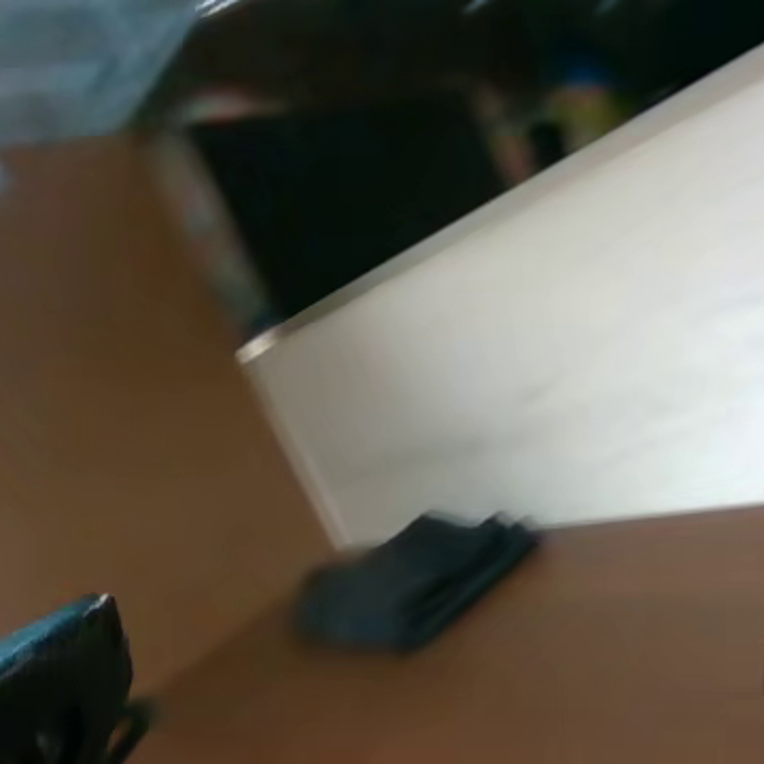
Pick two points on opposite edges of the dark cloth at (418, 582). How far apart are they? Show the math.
Physical span ≈ 28.8 cm
Edges: (311, 638), (524, 529)
Span in the image = √((524 − 311)² + (638 − 529)²) = 239 px
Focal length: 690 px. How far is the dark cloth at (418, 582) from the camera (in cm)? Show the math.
Distance = focal length × physical span ÷ span in the image = 690 × 28.8 ÷ 239 = 83.1 cm
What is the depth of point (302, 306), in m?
1.065
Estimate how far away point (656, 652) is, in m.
0.526
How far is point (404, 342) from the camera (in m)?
0.910
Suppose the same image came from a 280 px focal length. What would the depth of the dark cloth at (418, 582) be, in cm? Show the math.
Distance = focal length × physical span ÷ span in the image = 280 × 28.8 ÷ 239 = 33.7 cm
